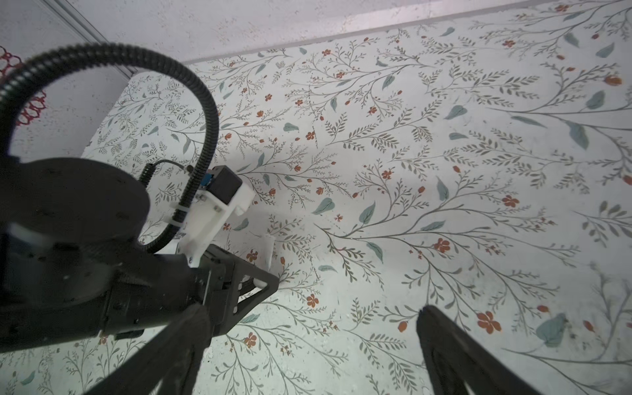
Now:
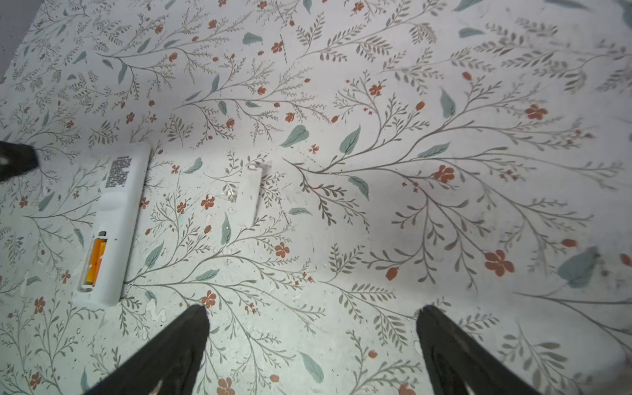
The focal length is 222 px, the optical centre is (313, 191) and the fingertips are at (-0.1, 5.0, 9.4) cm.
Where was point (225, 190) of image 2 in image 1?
[267, 246]
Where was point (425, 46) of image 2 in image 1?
[423, 143]
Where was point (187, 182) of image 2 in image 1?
[235, 237]
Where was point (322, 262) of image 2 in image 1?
[345, 313]
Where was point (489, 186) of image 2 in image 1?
[477, 257]
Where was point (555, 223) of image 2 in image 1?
[531, 292]
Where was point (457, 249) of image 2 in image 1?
[454, 308]
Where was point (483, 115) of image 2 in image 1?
[470, 200]
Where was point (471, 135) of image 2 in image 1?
[462, 216]
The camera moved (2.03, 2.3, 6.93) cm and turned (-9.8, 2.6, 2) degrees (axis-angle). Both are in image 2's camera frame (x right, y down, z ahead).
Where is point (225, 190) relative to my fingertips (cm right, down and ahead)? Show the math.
Same point in image 1: (267, 246)
Lens distortion: small
Without the rotation = (267, 246) rotated by (9.8, -2.6, -2) degrees = (259, 209)
Disparity in x = 259 - 225 = 34 px
Pixels from centre = 259 - 313 = -54 px
Depth = (focal length × move right - pixels from centre × move ahead) / disparity = (222 × 2.03 - (-54) × 6.93) / 34 = (450.66 - (-374.22)) / 34 = 824.88 / 34 = 24.3 cm
Right of the camera = (x - centre x) × depth / focal length = (225 - 313) × 24.3 / 222 = -9.6 cm
Down from the camera = (y - centre y) × depth / focal length = (190 - 191) × 24.3 / 222 = -0.1 cm
Offset = (right, down, depth) - fingertips = (-9.6, -0.1, 24.3) - (-0.1, 5.0, 9.4) = (-9.5, -5.1, 14.9) cm
Would the fingertips close on that exact spot? no
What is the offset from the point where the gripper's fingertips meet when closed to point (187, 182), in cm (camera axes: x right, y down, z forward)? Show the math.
Same point in image 1: (235, 237)
Lens distortion: small
Without the rotation = (235, 237) rotated by (9.8, -2.6, -2) degrees = (226, 202)
Disparity in x = 226 - 187 = 39 px
Pixels from centre = 226 - 313 = -87 px
Depth = (focal length × move right - pixels from centre × move ahead) / disparity = (222 × 2.03 - (-87) × 6.93) / 39 = (450.66 - (-602.91)) / 39 = 1053.57 / 39 = 27.0 cm
Right of the camera = (x - centre x) × depth / focal length = (187 - 313) × 27.0 / 222 = -15.3 cm
Down from the camera = (y - centre y) × depth / focal length = (182 - 191) × 27.0 / 222 = -1.1 cm
Offset = (right, down, depth) - fingertips = (-15.3, -1.1, 27.0) - (-0.1, 5.0, 9.4) = (-15.2, -6.1, 17.6) cm
Would the fingertips close on that exact spot? no
